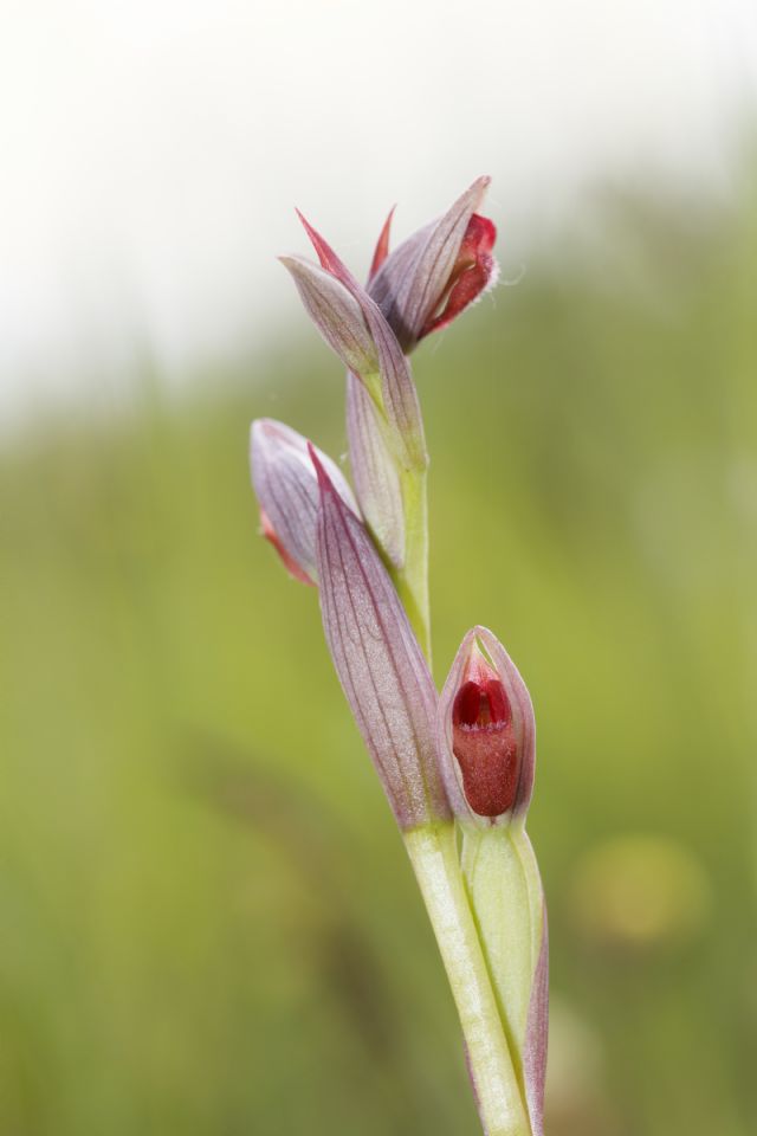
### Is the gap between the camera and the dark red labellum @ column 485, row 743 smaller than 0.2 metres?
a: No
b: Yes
b: Yes

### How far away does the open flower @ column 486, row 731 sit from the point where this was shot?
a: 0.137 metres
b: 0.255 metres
a: 0.137 metres

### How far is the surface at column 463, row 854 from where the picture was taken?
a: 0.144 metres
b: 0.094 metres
a: 0.144 metres

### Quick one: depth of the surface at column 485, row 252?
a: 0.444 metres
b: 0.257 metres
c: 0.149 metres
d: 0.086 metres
c: 0.149 metres

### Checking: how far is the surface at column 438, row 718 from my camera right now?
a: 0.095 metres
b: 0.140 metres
b: 0.140 metres

